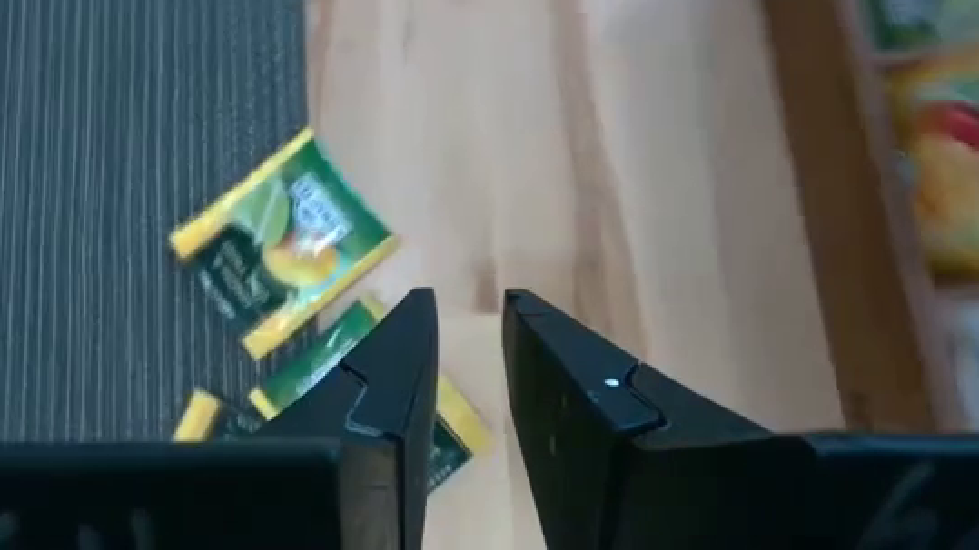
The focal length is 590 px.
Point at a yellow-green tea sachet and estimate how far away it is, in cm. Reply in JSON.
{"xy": [287, 238], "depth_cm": 24.5}
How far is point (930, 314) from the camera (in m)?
0.178
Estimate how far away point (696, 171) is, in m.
0.237
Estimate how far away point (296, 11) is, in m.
0.268
